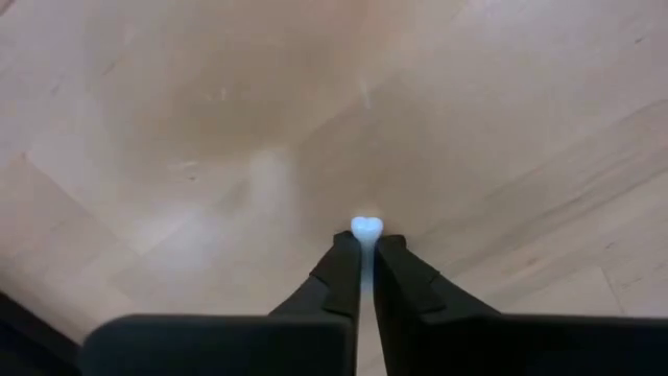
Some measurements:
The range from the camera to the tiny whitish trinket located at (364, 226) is 90 mm.
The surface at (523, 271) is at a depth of 98 mm.
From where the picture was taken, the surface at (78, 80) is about 75 mm away.
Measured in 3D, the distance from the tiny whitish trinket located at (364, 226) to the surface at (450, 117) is 35 mm.
